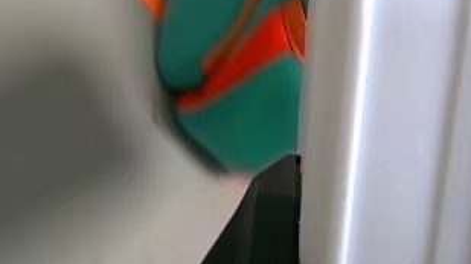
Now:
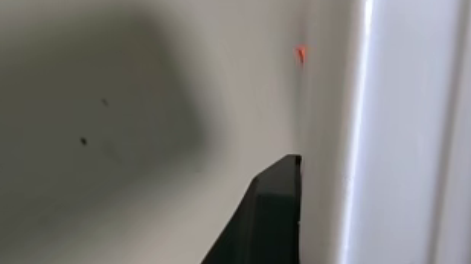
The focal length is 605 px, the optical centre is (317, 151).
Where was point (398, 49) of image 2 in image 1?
moved
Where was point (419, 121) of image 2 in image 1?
moved
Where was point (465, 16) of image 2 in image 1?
moved
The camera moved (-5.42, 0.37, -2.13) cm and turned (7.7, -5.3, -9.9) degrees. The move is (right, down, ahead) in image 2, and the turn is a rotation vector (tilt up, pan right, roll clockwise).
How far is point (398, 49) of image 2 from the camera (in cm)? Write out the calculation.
Same point in image 1: it moved, so can't triangulate
Depth ≈ 7.4 cm
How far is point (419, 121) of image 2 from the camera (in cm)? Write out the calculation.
Same point in image 1: it moved, so can't triangulate
Depth ≈ 7.6 cm
